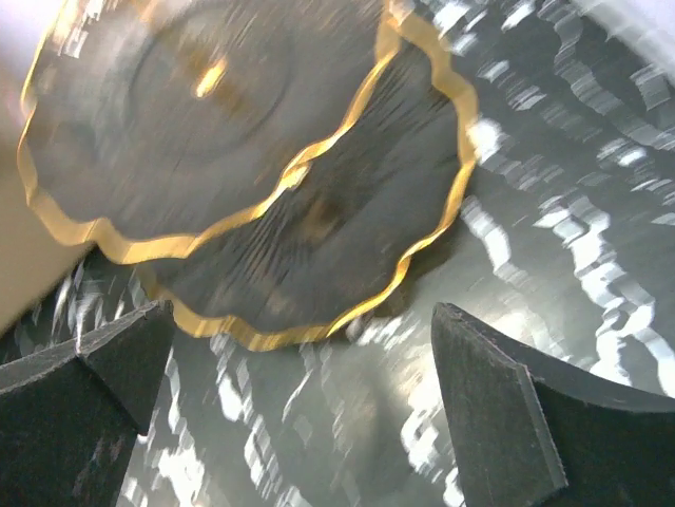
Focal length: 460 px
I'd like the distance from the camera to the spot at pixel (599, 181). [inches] I'd say 11.0 in.
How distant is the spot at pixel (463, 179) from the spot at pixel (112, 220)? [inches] Best guess: 7.5 in.
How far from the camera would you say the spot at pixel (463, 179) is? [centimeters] It's about 27.1 cm away.
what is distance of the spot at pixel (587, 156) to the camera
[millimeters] About 285 mm.
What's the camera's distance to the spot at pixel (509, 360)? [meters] 0.089 m, roughly.
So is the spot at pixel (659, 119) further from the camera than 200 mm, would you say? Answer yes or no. yes
